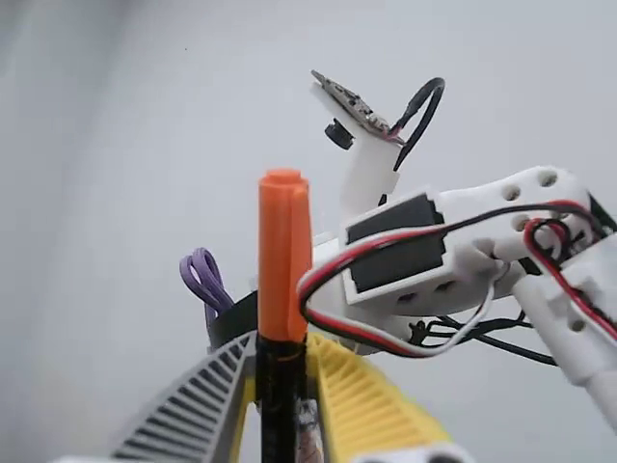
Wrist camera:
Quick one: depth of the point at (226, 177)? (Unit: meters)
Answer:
1.066 meters, roughly.
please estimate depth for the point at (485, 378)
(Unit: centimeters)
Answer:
Somewhere near 63.1 centimeters.
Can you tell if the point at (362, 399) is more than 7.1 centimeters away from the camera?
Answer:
Yes.
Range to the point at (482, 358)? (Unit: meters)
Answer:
I'd say 0.640 meters.
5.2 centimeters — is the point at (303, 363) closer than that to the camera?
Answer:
No.
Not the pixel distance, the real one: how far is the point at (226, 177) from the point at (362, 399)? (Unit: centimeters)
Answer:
Around 100.0 centimeters.
